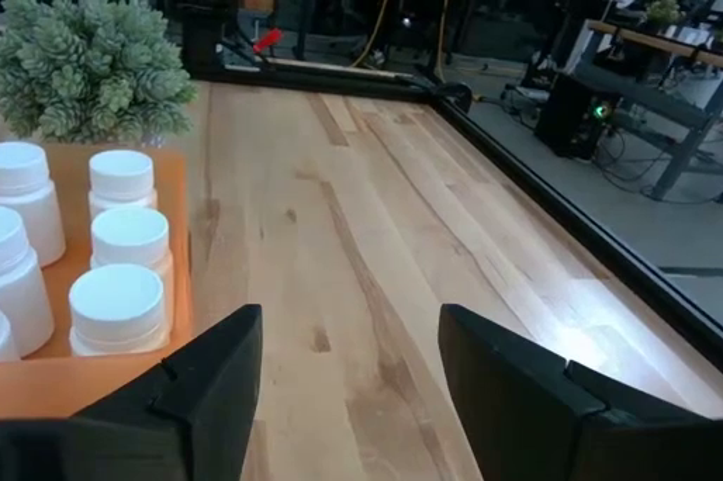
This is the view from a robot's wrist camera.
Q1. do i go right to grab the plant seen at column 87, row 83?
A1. No.

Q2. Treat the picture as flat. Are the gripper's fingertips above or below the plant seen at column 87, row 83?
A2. Below.

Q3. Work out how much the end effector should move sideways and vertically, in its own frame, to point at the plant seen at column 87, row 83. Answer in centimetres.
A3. Left 16.9 cm and up 5.4 cm.

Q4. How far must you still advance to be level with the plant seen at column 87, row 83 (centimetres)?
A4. 23.8 cm.

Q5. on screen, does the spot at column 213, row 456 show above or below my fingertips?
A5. Below.

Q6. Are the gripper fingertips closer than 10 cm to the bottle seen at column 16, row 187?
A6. No.

